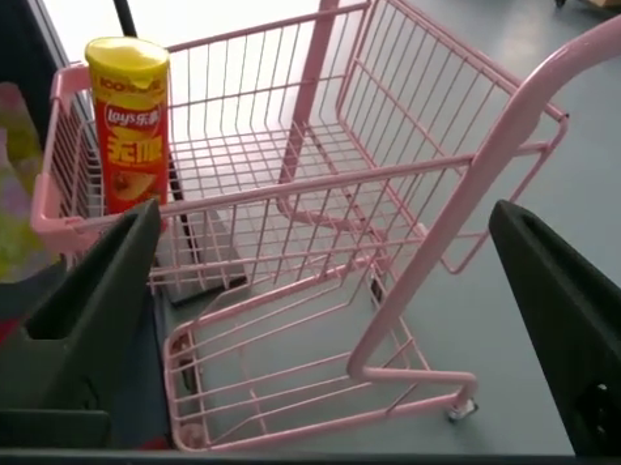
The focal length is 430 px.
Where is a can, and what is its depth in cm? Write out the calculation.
Pixel: (127, 60)
Endpoints: (96, 127), (166, 118)
Apparent size = √((166 - 96)² + (127 - 118)²) = 71 px
Real size ≈ 6.3 cm
Depth = focal length × real size / apparent size = 430 × 6.3 / 71 = 38.2 cm
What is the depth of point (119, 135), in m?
0.390
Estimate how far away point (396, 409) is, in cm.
86.1
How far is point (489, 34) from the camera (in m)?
2.413
